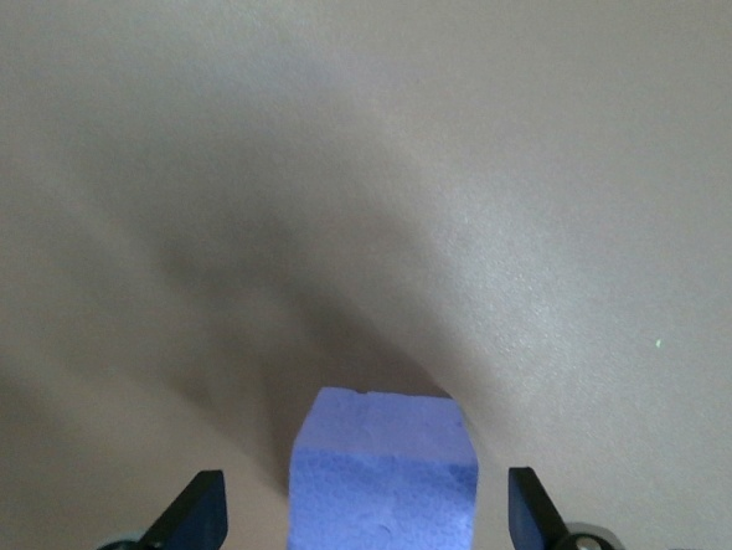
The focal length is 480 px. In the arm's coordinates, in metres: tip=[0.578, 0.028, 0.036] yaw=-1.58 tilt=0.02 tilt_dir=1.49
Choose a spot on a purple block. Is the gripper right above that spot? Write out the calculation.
Purple block: pixel (385, 462)
Where the gripper would land: (368, 474)
Offset right in the picture ≈ 0.006 m
Offset up in the picture ≈ 0.011 m
Picture right, in the arm's axes = (cos(yaw), sin(yaw)) = (cos(-1.58), sin(-1.58)) = (-0.009, -1.000)
Picture up, in the arm's axes = (-sin(yaw), cos(yaw)) = (1.000, -0.009)
Move = offset right · picture right + offset up · picture up = 0.006 · (-0.009, -1.000) + 0.011 · (1.000, -0.009) = (0.011, -0.006) m
New position = tip + move = (0.578, 0.028) + (0.011, -0.006) = (0.589, 0.022) m
Length of the move = √(0.011² + (-0.006)²) = 0.013 m
Lined up (within 0.02 m)? 0.013 < 0.02, so yes
